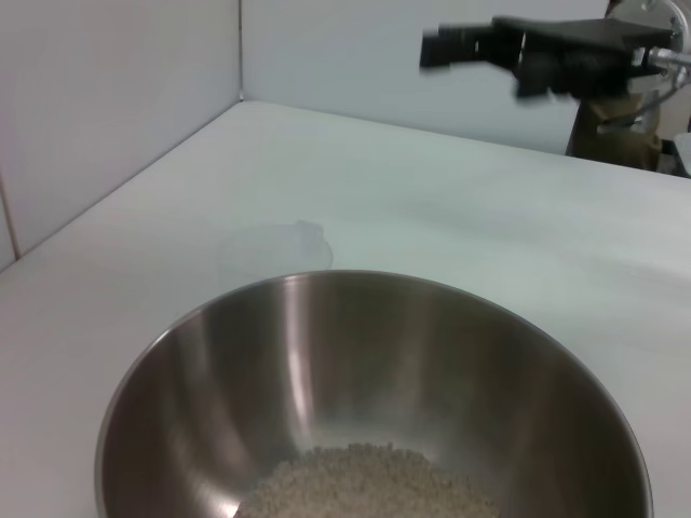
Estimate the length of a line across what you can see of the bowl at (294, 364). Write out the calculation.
Actual span ≈ 22.2 cm
Edge pixels: (114, 394), (607, 394)
Span in pixels = 607 − 114 = 493 px
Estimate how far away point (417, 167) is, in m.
0.689
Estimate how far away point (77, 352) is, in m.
0.430
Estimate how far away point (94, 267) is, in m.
0.508
